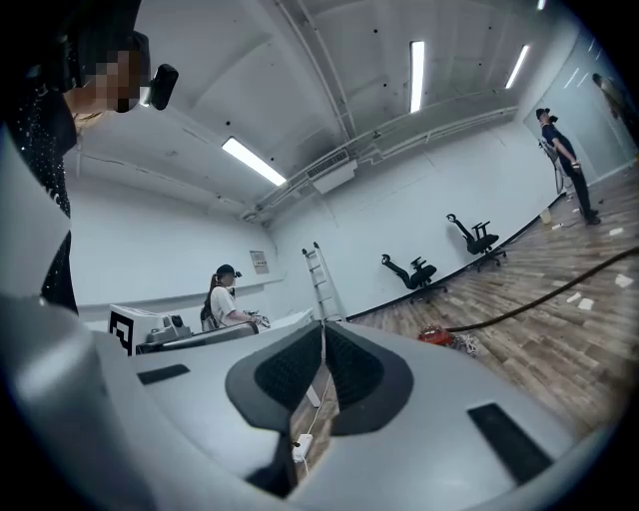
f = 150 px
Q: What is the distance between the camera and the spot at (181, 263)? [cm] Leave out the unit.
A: 181
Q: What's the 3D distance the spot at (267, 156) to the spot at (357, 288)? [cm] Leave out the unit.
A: 338
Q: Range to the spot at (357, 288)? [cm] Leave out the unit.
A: 331
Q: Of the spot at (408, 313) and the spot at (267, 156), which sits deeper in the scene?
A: spot at (267, 156)
